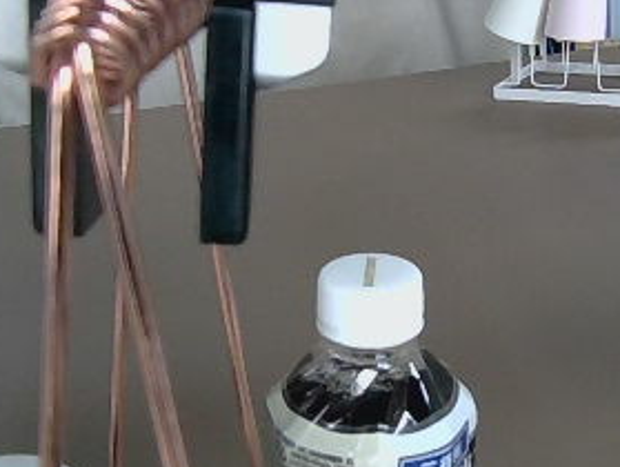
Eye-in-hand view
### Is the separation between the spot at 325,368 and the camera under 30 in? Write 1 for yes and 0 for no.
1

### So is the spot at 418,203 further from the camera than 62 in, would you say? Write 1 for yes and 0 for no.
0

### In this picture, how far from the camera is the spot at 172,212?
around 39.2 in

